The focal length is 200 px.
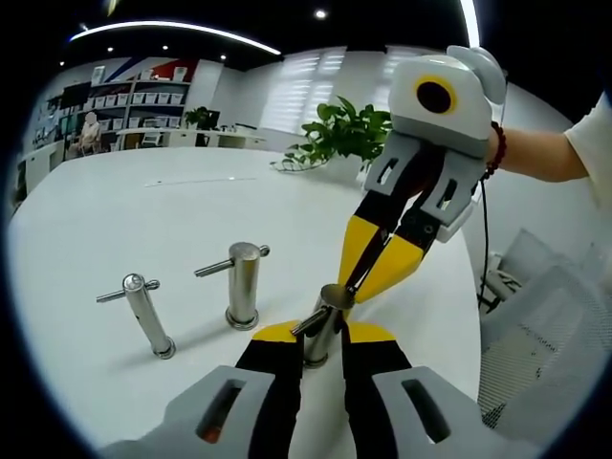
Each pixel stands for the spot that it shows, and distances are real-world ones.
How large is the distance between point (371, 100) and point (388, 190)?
9.238 ft

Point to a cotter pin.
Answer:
[306,323]

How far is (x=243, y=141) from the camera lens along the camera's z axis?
2.776 meters

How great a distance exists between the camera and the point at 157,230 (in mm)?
190

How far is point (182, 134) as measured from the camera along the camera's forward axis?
1983mm

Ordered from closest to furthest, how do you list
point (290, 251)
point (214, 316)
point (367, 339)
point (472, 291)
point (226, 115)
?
point (367, 339), point (214, 316), point (290, 251), point (472, 291), point (226, 115)

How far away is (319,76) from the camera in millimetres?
2654

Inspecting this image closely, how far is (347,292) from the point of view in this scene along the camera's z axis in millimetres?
107

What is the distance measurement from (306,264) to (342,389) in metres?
0.148

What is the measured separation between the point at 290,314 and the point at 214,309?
0.063 meters

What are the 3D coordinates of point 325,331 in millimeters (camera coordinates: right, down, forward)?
(3, 57, 108)

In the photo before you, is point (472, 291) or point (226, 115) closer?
point (472, 291)

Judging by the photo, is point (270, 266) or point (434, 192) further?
point (270, 266)

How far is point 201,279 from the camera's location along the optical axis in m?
0.158

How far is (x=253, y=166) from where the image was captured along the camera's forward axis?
636 millimetres

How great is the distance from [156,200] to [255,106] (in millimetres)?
4595

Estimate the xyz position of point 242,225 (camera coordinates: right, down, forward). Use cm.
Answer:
(-10.9, -1.1, 26.9)

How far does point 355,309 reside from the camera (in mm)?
185
